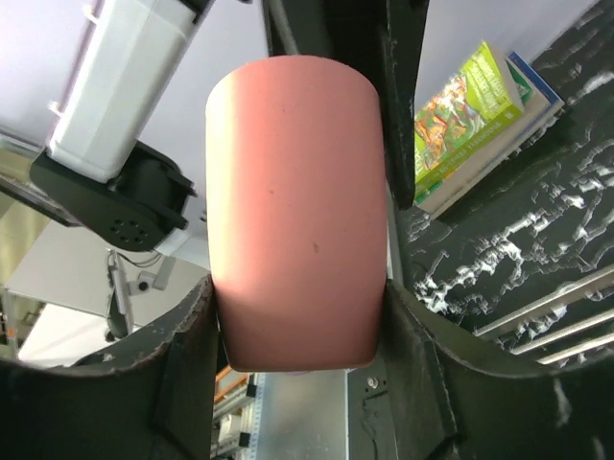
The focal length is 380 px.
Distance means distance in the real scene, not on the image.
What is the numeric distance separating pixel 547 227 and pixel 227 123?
1.229 feet

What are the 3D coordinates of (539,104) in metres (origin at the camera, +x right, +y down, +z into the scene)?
(0.259, -0.146, 0.421)

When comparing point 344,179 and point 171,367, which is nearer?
point 171,367

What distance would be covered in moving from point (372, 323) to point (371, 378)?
0.45 metres

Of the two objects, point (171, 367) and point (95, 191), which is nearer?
point (171, 367)

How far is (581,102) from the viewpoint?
0.40 meters

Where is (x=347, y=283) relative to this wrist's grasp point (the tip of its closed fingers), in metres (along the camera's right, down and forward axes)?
(0.013, -0.004, -0.030)

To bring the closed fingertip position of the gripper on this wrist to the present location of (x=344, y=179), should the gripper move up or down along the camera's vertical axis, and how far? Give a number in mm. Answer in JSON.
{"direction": "up", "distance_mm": 37}

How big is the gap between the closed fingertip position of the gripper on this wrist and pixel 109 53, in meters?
0.22

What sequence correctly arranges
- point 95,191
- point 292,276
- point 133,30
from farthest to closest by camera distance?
point 95,191
point 133,30
point 292,276

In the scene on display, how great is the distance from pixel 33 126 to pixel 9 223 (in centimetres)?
324.8

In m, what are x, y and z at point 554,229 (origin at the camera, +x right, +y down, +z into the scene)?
(0.247, -0.005, 0.376)

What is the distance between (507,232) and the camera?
0.43 meters

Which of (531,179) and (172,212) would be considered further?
(531,179)

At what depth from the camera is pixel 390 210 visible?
670mm

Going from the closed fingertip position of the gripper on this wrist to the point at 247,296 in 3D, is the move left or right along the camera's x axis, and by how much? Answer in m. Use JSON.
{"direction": "left", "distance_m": 0.018}

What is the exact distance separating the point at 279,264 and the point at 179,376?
4.6cm

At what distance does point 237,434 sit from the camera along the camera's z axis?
2.910ft

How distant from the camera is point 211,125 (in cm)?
13.7

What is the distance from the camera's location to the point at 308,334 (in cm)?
11.6

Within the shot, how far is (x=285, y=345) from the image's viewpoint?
0.379ft

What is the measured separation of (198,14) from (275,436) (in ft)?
2.40

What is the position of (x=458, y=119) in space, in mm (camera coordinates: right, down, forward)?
(188, -147, 478)

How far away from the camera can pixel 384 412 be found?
0.49 meters

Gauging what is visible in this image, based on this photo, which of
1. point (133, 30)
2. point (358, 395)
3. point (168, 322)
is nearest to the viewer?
point (168, 322)

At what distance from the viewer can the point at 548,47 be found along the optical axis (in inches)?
18.53

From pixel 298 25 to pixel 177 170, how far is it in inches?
11.74
